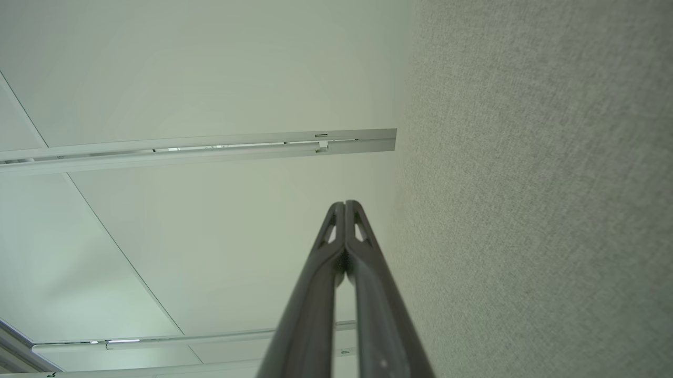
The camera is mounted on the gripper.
<question>Okay, how far behind the surface at column 537, row 28 does the surface at column 111, row 296 sit in millimeters? Digits only.</question>
<answer>879</answer>
<question>I want to know how far the surface at column 184, row 304 is from the camera. [millimeters] Digits only.</question>
<answer>1076</answer>
<question>Please report the distance between the lens and the surface at column 421, row 150. [millimeters] Digits only.</question>
<answer>295</answer>
<question>What depth would a depth sensor at the camera report for the surface at column 339, row 94 in millimeters? Digits only.</question>
<answer>673</answer>
<question>Estimate the camera's range to the surface at column 341, row 31. [millimeters] Digits only.</question>
<answer>593</answer>
<question>How far is the surface at column 119, row 164 from where the picture was taken in millimeters? Digits only.</question>
<answer>684</answer>
<question>How far does the surface at column 537, row 28 sit from the surface at column 341, row 31 in millimeters? Digits only.</question>
<answer>540</answer>
